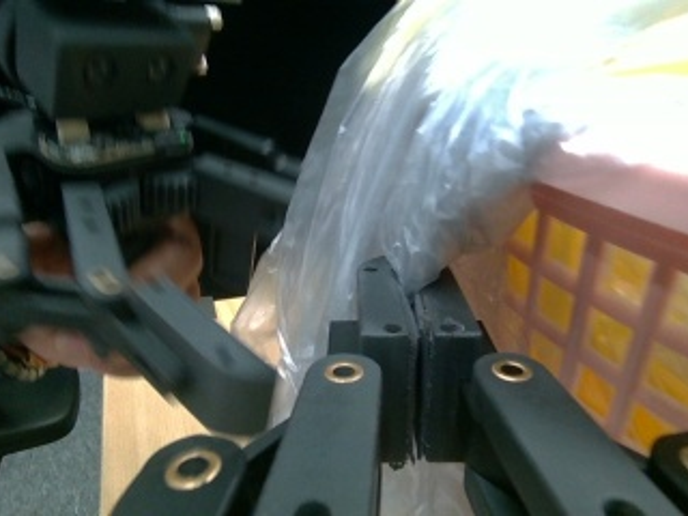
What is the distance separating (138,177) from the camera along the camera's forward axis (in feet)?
0.535

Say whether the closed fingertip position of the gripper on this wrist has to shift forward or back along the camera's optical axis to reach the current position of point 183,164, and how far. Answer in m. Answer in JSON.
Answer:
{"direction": "forward", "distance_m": 0.061}

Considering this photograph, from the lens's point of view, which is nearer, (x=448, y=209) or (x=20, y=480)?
(x=448, y=209)

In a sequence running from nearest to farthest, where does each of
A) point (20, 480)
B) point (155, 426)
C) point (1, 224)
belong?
point (1, 224) → point (155, 426) → point (20, 480)

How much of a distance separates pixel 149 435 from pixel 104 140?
0.833 ft

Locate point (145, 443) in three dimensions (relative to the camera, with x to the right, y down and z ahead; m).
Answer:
(-0.139, 0.131, 0.332)

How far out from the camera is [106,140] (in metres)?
0.156

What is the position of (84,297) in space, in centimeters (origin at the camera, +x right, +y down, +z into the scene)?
(-6.1, 0.9, 11.3)

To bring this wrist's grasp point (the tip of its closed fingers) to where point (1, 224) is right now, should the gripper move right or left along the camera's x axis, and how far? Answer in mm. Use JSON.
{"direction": "left", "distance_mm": 101}

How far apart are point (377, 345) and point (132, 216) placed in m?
0.120

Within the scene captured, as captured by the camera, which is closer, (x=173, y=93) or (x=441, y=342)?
(x=441, y=342)

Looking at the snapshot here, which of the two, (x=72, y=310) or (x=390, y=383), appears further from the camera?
(x=72, y=310)

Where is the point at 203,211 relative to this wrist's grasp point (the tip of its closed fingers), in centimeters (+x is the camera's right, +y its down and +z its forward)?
(-6.5, -2.4, 6.5)

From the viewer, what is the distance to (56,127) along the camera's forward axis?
15.1 cm

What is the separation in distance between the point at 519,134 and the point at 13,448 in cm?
37.8

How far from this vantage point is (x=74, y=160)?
0.469ft

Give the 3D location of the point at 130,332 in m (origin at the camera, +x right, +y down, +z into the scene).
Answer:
(-0.050, 0.018, 0.112)

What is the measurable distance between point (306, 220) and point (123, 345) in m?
0.068

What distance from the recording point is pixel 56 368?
375 mm

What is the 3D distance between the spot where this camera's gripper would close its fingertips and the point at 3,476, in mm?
1202

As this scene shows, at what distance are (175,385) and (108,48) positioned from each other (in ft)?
0.349

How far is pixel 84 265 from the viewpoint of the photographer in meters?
0.115

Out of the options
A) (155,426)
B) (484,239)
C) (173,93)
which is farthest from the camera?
(155,426)

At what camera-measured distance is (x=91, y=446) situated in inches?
41.30

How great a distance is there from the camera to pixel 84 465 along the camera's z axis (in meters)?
1.005

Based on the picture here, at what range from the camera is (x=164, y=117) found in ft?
0.580
